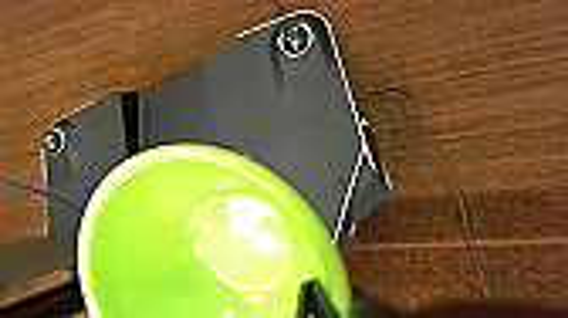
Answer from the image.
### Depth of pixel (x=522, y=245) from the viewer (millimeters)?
611 millimeters.

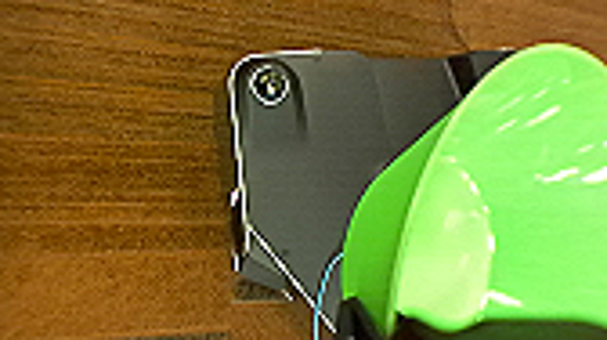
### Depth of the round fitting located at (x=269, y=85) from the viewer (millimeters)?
482 millimeters.

